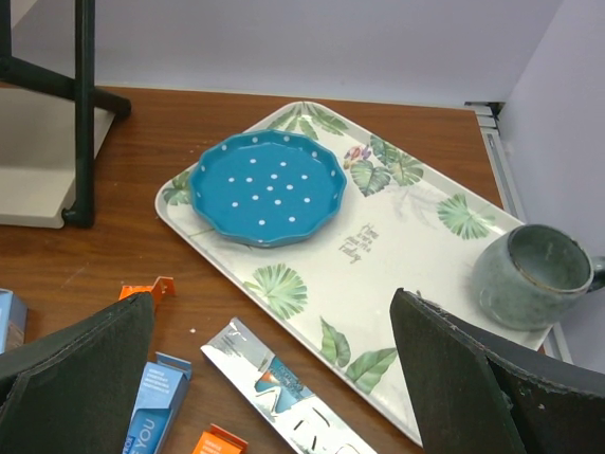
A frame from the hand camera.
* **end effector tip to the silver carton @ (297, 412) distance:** 0.239m
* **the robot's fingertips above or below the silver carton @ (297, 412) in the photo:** above
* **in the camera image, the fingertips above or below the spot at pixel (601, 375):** above
